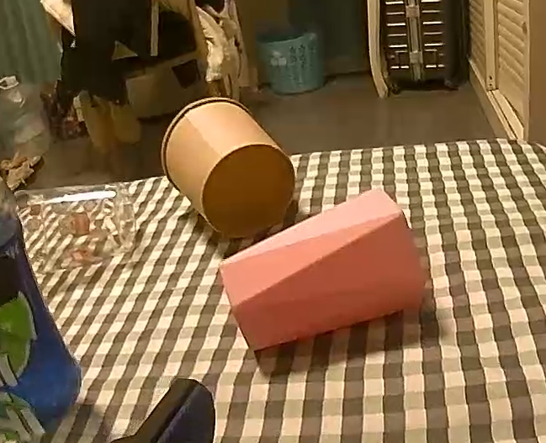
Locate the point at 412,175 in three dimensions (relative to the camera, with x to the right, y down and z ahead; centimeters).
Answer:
(11.2, -3.8, 40.6)

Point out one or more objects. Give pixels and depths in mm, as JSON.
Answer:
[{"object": "table", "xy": [491, 437], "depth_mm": 188}, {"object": "faceted pink plastic cup", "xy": [327, 269], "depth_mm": 247}, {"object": "brown paper tub", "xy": [230, 164], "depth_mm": 350}]

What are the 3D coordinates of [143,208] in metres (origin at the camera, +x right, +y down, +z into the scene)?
(-0.121, -0.013, 0.472)

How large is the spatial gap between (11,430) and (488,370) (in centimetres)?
23.5

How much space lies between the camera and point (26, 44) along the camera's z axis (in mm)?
3044

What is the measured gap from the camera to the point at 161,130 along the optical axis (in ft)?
7.777

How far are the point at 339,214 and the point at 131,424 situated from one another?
15.4 centimetres

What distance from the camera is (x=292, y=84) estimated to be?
247.8cm

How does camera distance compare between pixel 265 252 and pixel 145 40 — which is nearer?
pixel 265 252

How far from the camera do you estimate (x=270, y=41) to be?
241.6 centimetres

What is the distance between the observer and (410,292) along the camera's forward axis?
0.254m

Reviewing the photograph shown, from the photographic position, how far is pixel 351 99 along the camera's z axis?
2.268 m

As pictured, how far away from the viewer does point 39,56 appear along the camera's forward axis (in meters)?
3.059

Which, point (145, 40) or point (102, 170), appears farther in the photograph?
point (102, 170)

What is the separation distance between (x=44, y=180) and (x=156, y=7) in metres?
1.116

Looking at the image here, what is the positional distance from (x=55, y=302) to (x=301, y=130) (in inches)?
68.59

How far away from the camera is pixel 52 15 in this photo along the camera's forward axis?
164.5cm

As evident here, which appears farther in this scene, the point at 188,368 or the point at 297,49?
the point at 297,49
